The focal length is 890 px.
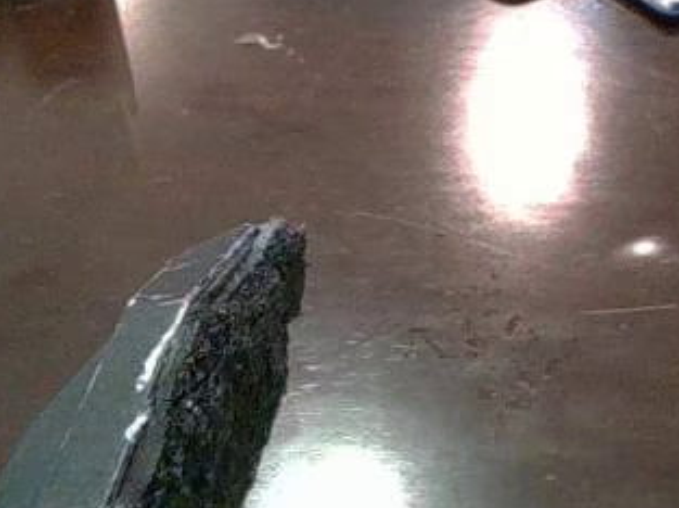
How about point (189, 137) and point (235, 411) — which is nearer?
point (235, 411)

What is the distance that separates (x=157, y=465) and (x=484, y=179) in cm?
29.9

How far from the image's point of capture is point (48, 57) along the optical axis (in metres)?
0.450

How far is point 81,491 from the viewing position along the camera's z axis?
7.2 centimetres

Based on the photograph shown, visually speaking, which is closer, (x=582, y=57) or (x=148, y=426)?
(x=148, y=426)

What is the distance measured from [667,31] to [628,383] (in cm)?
25.8

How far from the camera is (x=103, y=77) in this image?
0.434 metres

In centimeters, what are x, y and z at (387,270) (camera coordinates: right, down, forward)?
(1.8, 0.5, 32.1)

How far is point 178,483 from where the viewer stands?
0.079 metres

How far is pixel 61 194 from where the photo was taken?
363 mm

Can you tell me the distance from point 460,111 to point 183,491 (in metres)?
0.340

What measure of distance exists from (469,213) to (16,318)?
6.51 inches

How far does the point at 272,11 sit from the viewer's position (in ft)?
1.591

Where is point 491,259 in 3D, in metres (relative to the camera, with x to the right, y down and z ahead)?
(0.056, 0.002, 0.323)

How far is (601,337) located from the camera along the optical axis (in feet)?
0.956

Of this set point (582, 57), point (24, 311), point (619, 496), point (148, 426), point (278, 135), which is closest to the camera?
point (148, 426)

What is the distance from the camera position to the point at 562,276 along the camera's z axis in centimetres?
31.4

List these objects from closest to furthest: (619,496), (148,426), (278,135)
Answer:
1. (148,426)
2. (619,496)
3. (278,135)

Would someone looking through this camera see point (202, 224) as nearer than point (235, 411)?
No

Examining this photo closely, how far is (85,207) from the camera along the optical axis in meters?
0.356

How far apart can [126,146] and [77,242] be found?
63mm

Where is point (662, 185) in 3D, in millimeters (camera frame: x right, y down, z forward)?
(134, -28, 354)

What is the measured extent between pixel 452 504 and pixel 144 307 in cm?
17.6
